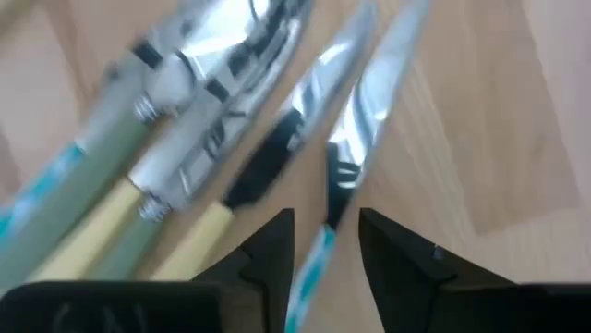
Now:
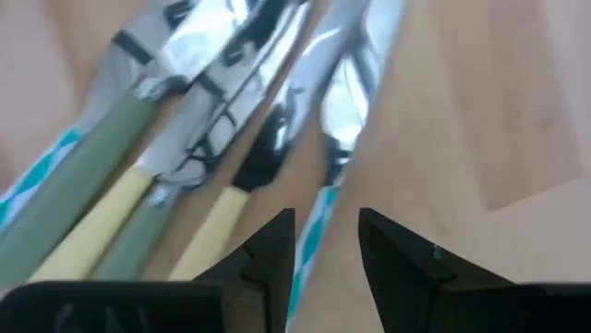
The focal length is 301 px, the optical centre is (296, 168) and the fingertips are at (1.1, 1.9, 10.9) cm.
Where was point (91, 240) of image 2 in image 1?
[84, 246]
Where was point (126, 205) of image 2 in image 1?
[119, 216]
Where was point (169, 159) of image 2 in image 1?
[162, 173]
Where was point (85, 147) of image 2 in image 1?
[83, 157]
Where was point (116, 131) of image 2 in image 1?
[113, 144]
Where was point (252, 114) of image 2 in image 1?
[245, 133]
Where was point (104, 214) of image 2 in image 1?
[97, 221]
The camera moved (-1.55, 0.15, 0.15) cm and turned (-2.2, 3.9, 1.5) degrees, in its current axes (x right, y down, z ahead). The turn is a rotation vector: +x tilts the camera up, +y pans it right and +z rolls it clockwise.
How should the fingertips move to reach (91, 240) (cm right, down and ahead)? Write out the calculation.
Match in image 1: (84, 246)
Lens distortion: small
Without the rotation = (84, 246) rotated by (2.2, -3.9, -1.5) degrees = (56, 244)
Shift in x = 56 − 91 = -35 px
Pixels from centre = 56 − 296 = -240 px
Depth = (focal length × move right − pixels from centre × move ahead) / shift = (301 × (-1.55) − (-240) × 0.15) / (-35) = (-466.55 − (-36)) / (-35) = -430.55 / (-35) = 12.3 cm
Right of the camera = (x − centre x) × depth / focal length = (91 − 296) × 12.3 / 301 = -8.4 cm
Down from the camera = (y − centre y) × depth / focal length = (240 − 168) × 12.3 / 301 = 2.9 cm
Offset = (right, down, depth) − fingertips = (-8.4, 2.9, 12.3) − (1.1, 1.9, 10.9) = (-9.5, 1.0, 1.4) cm
Between the fingers? no
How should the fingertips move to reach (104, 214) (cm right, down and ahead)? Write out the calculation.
Match in image 1: (97, 221)
Lens distortion: small
Without the rotation = (97, 221) rotated by (2.2, -3.9, -1.5) degrees = (69, 217)
Shift in x = 69 − 104 = -35 px
Pixels from centre = 69 − 296 = -227 px
Depth = (focal length × move right − pixels from centre × move ahead) / shift = (301 × (-1.55) − (-227) × 0.15) / (-35) = (-466.55 − (-34.05)) / (-35) = -432.5 / (-35) = 12.4 cm
Right of the camera = (x − centre x) × depth / focal length = (104 − 296) × 12.4 / 301 = -7.9 cm
Down from the camera = (y − centre y) × depth / focal length = (214 − 168) × 12.4 / 301 = 1.9 cm
Offset = (right, down, depth) − fingertips = (-7.9, 1.9, 12.4) − (1.1, 1.9, 10.9) = (-9.0, 0.0, 1.5) cm
Between the fingers? no
